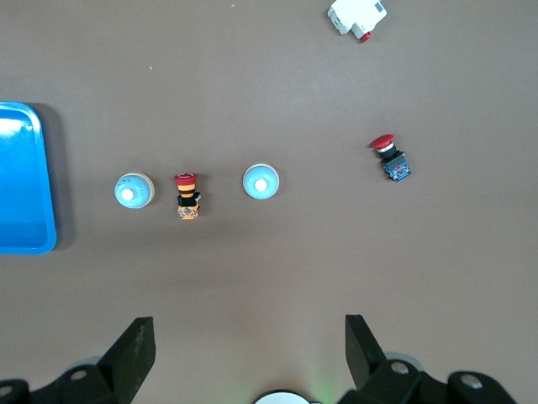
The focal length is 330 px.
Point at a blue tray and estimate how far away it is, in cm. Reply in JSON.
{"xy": [27, 216], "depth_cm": 59.2}
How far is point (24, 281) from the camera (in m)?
0.627
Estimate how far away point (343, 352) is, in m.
0.679
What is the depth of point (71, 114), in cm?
55.2
